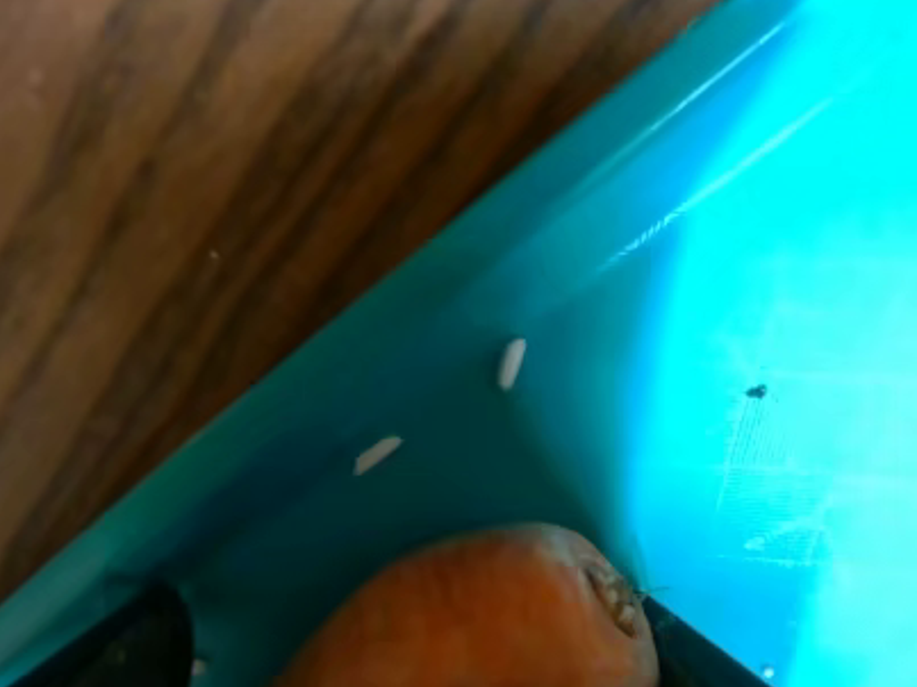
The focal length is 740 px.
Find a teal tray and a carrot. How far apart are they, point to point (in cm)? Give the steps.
Teal tray: at (797, 255), depth ≈ 8.0 cm
Carrot: at (478, 665), depth ≈ 7.3 cm
Difference in the image plane ≈ 5.4 cm
Depth difference = 8.0 - 7.3 = 0.7 cm
Total distance = √(difference in the image plane² + depth difference²) = √(5.4² + 0.7²) = 5.4 cm
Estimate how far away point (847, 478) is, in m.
0.091
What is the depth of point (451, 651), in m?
0.074
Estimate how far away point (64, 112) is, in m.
0.078
